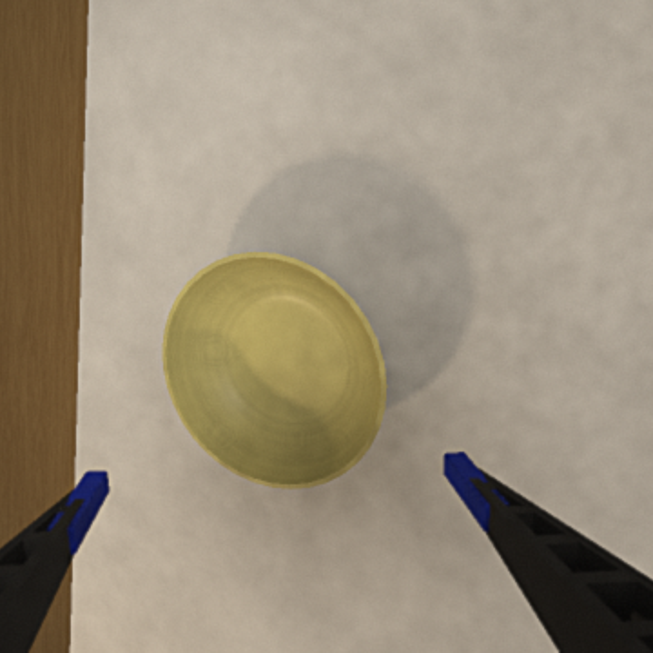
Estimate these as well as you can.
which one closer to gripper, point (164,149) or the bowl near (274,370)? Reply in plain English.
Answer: The bowl is the nearer one.
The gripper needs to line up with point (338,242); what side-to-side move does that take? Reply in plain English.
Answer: Roughly 1.6 in right.
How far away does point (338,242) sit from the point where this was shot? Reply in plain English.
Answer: Looks like 11.8 in.
